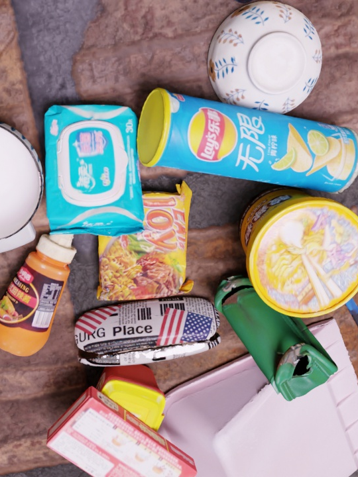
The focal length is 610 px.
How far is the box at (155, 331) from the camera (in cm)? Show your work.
Endpoints: (74, 340), (219, 322)
True span ~ 16.2 cm
Span in pixels = sqrt((219 - 74)**2 + (340 - 322)**2) = 146 px
Distance from the camera = focal length * true span / span in pixels = 610 * 16.2 / 146 = 67.7 cm
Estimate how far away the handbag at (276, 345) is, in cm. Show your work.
Endpoints: (230, 276), (314, 388)
True span ~ 14.8 cm
Span in pixels = sqrt((314 - 230)**2 + (388 - 276)**2) = 140 px
Distance from the camera = focal length * true span / span in pixels = 610 * 14.8 / 140 = 64.5 cm
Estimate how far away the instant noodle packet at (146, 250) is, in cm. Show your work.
Endpoints: (145, 192), (145, 299)
True span ~ 11.5 cm
Span in pixels = 299 - 192 = 107 px
Distance from the camera = focal length * true span / span in pixels = 610 * 11.5 / 107 = 65.6 cm
